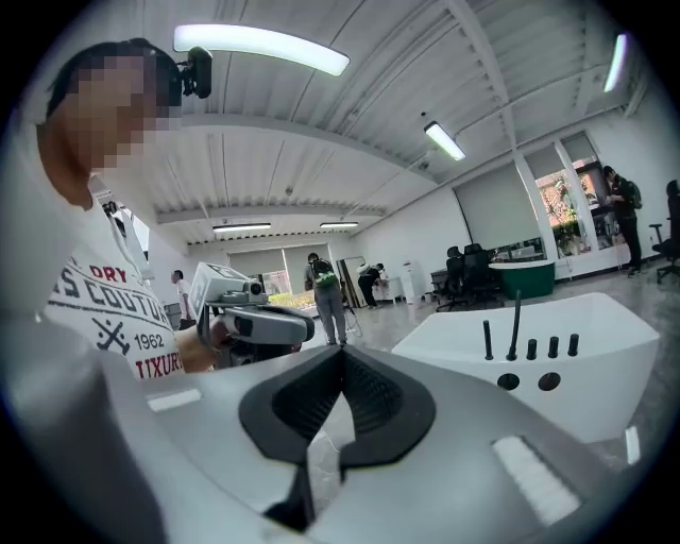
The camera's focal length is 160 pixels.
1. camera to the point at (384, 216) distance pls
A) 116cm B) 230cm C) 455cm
C
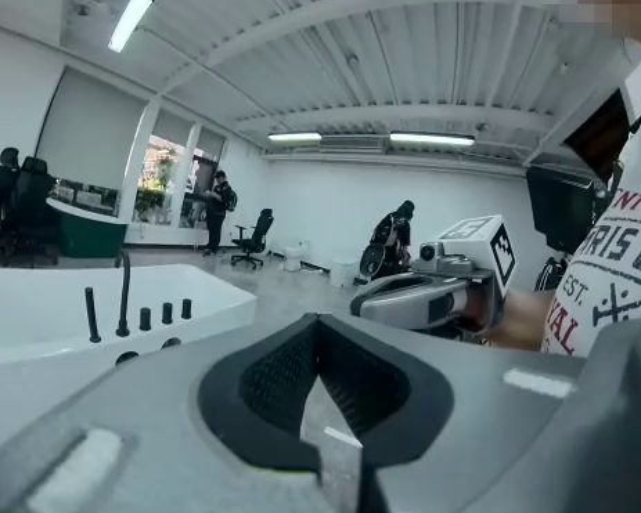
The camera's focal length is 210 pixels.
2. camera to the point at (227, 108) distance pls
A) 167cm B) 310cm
B
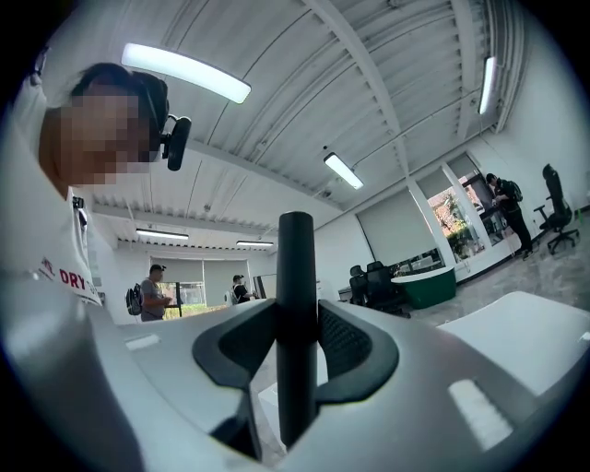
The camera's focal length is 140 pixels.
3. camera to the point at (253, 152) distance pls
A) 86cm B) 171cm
B
